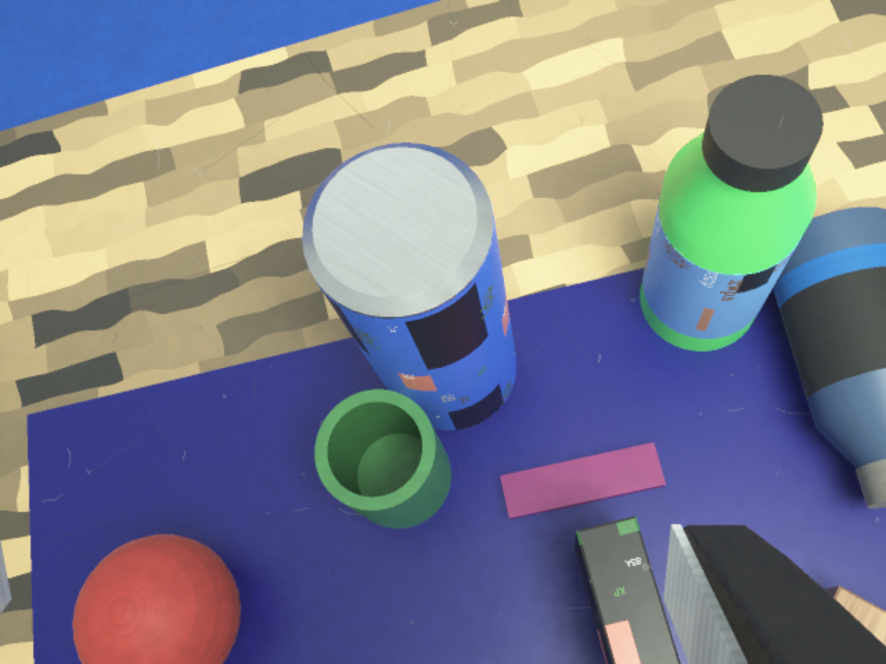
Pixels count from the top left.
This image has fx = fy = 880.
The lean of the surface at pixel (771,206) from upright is 22°.
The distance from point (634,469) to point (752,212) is 119 mm.
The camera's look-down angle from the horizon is 69°.
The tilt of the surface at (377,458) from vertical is 90°.
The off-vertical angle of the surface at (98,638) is 66°.
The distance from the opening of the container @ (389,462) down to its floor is 46 mm.
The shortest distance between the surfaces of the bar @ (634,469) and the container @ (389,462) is 19 mm.
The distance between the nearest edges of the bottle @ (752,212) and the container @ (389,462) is 97 mm.
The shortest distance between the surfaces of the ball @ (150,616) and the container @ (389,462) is 48 mm.
